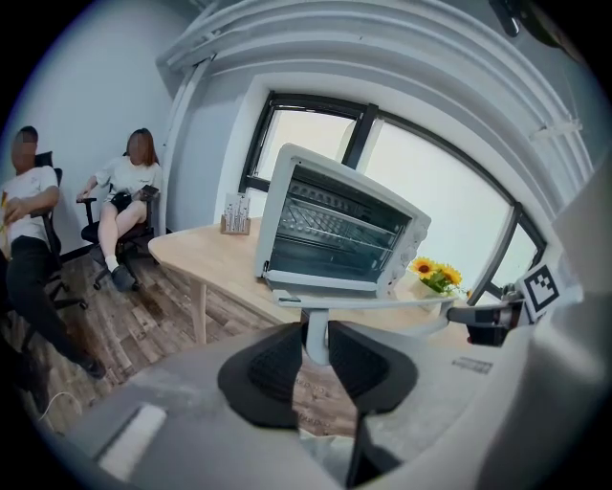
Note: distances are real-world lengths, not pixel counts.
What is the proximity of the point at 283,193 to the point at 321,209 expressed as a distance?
85 mm

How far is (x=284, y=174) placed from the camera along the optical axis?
20.9cm

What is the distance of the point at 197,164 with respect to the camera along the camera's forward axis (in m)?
1.03

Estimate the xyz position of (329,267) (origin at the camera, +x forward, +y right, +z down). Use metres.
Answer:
(0.341, 0.052, 0.050)

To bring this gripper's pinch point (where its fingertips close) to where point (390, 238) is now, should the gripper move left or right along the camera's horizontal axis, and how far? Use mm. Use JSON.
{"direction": "right", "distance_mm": 212}

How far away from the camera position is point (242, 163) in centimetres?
112.7

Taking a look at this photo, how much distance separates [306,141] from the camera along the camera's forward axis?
105.3 centimetres

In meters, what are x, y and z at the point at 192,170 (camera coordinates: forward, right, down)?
(1.065, -1.105, -0.730)

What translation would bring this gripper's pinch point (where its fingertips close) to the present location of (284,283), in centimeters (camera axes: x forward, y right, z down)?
(18.7, -5.8, 2.5)

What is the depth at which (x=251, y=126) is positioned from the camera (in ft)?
3.26

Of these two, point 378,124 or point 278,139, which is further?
point 278,139

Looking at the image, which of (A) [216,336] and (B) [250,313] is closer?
(A) [216,336]

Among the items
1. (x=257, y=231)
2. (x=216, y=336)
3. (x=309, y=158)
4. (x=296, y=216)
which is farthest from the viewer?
(x=216, y=336)

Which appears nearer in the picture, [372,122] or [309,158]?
[309,158]

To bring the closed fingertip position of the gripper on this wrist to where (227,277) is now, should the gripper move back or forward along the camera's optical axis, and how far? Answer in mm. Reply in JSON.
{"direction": "forward", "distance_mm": 167}

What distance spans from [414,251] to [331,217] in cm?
26.1

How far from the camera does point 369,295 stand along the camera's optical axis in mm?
375

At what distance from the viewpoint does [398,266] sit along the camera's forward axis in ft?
1.20

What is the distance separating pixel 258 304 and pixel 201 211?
1.35 meters

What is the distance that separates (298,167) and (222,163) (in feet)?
3.70

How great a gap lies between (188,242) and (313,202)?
350 mm

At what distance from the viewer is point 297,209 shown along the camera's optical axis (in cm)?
26.5

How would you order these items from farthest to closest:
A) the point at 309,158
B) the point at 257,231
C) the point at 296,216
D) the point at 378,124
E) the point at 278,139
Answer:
the point at 278,139
the point at 378,124
the point at 257,231
the point at 296,216
the point at 309,158

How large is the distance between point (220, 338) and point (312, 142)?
1.59 m

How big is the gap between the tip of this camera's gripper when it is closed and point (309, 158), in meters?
0.21

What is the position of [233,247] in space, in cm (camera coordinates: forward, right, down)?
(39.0, -21.5, 0.2)

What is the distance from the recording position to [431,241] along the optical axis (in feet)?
3.13
